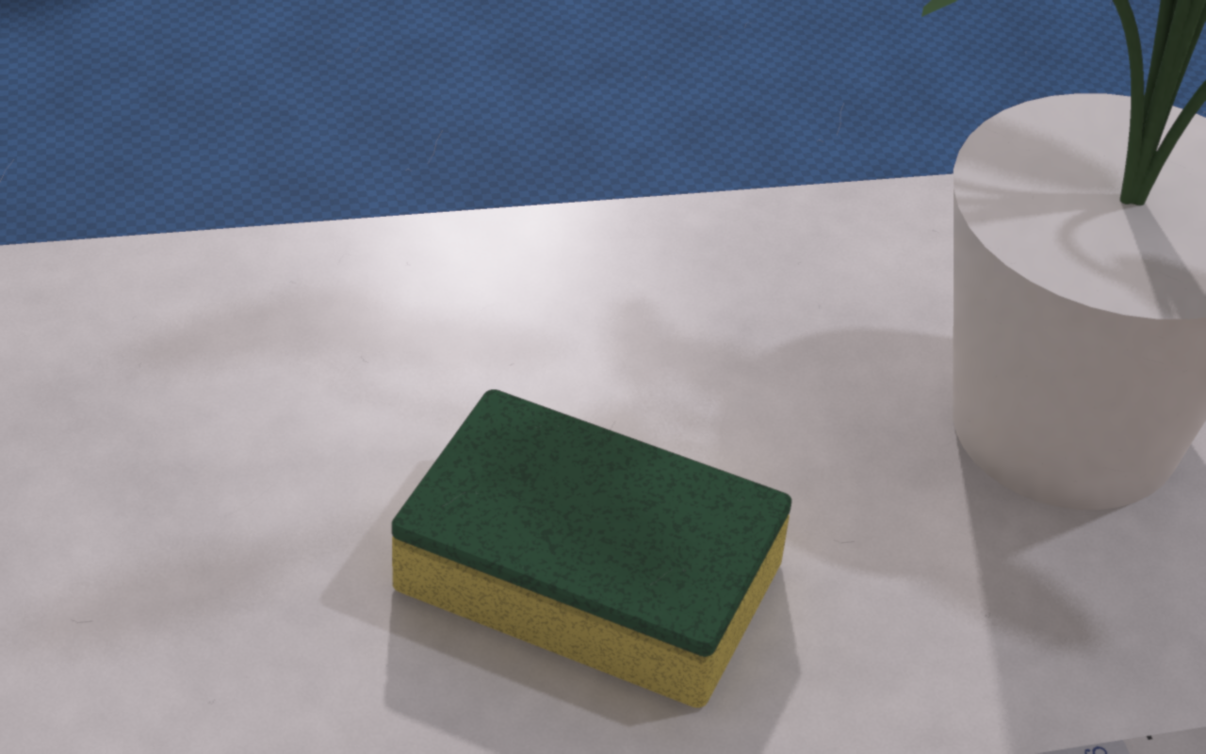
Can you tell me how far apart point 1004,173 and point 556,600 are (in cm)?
19.5

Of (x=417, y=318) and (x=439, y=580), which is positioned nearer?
(x=439, y=580)

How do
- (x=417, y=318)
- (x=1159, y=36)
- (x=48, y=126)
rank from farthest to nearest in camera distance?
(x=48, y=126) > (x=417, y=318) > (x=1159, y=36)

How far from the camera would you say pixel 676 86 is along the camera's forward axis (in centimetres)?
197.7

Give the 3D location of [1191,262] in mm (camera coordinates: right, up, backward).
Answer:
(178, 35, -656)

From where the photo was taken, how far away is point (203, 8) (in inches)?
79.67

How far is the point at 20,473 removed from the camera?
0.703m

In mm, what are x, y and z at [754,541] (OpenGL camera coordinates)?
(46, -50, -657)

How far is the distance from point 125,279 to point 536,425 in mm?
179

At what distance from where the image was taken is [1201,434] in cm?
74.7

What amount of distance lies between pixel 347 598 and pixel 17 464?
123 millimetres

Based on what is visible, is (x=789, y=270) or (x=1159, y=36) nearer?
(x=1159, y=36)

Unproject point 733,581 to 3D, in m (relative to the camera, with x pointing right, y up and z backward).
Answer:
(0.039, -0.061, -0.645)

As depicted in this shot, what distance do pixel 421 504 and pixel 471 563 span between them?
26 millimetres

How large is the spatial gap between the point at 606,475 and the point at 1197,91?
212mm

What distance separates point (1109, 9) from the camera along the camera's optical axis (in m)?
2.108

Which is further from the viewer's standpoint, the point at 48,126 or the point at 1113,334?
the point at 48,126

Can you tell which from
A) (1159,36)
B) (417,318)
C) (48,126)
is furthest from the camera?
(48,126)

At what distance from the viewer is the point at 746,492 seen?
67.2 centimetres

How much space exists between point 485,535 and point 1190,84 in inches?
60.04

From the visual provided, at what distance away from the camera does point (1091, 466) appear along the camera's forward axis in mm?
698

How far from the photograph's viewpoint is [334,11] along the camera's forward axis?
203.2 cm

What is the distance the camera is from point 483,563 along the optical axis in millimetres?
646
